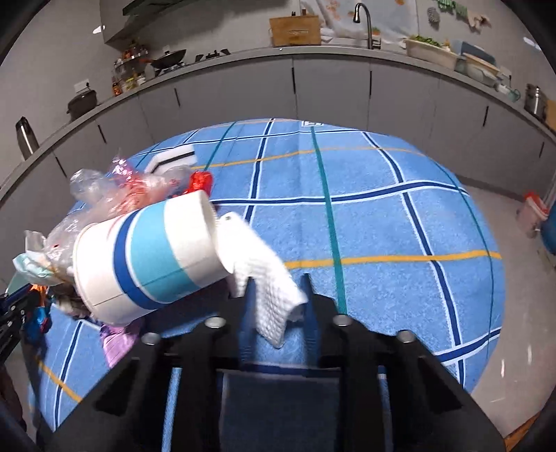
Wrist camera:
Input: I need the actual distance from the paper cup at (149, 261) to pixel (341, 215), not the on-screen one. [m]
Output: About 0.157 metres.
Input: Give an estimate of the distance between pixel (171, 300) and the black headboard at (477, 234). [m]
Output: This photo doesn't show any black headboard.
Input: In this image, is pixel (234, 109) over 2 metres away from the camera?
Output: Nope.
